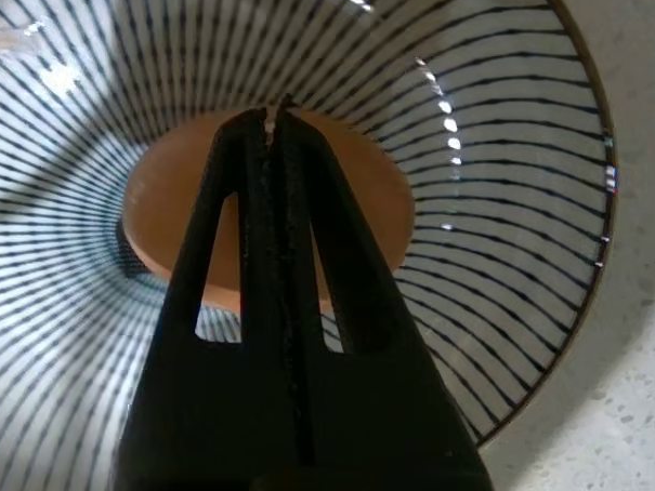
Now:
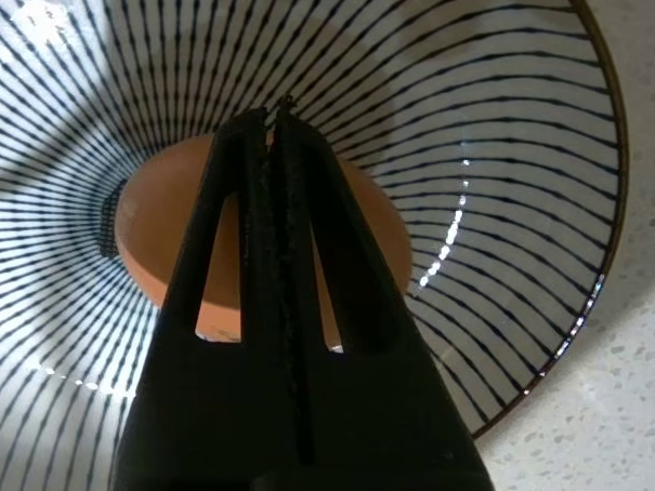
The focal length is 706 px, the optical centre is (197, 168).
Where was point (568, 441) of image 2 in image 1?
out of view
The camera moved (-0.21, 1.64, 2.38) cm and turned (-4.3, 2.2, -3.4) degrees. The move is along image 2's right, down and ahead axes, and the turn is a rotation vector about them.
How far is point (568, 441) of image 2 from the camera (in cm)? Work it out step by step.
In image 1: out of view, so can't triangulate
Depth ≈ 22.5 cm
